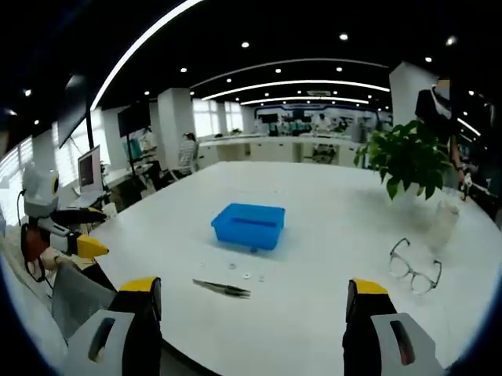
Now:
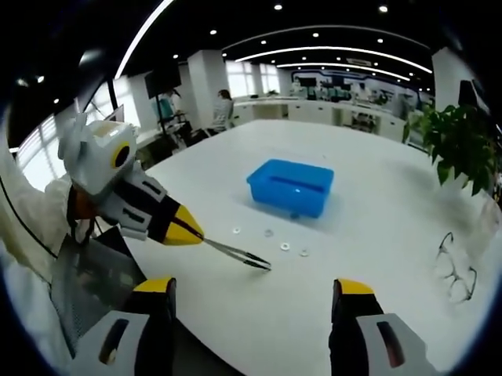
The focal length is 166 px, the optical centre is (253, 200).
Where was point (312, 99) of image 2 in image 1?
[274, 134]
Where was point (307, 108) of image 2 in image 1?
[269, 145]
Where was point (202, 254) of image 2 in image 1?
[178, 287]
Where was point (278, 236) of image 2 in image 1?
[240, 268]
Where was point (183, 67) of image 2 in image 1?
[153, 105]
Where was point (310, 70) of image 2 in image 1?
[272, 105]
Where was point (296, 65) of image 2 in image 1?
[259, 101]
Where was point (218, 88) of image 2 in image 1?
[184, 129]
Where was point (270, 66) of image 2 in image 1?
[234, 104]
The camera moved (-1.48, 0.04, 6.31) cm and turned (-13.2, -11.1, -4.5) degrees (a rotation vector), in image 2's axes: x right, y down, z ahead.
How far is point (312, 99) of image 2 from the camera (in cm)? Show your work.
Same point in image 1: (274, 134)
Lens distortion: too large to triangulate
Estimated depth ≈ 465.6 cm
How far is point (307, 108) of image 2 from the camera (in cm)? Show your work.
Same point in image 1: (269, 145)
Lens distortion: too large to triangulate
Estimated depth ≈ 236.4 cm
